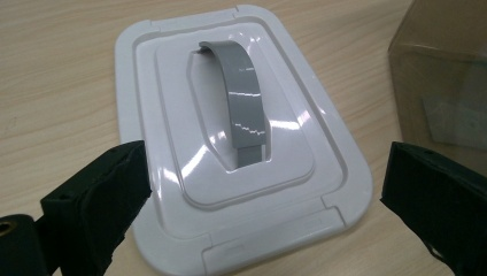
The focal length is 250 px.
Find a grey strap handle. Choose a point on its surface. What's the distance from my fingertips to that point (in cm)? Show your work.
Where the fingertips would meet: pixel (264, 154), depth ≈ 11.4 cm
Grey strap handle: pixel (244, 106), depth ≈ 16.9 cm
Forward = object depth − fingertip depth = 16.9 − 11.4 = 5.5 cm
Right of the fingertips ≈ -0.9 cm
Down from the fingertips ≈ -2.9 cm
Total distance = √(forward² + right² + down²) = √(5.5² + (-0.9)² + (-2.9)²) = 6.3 cm
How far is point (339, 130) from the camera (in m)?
0.196
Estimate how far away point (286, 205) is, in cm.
16.9
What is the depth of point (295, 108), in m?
0.212
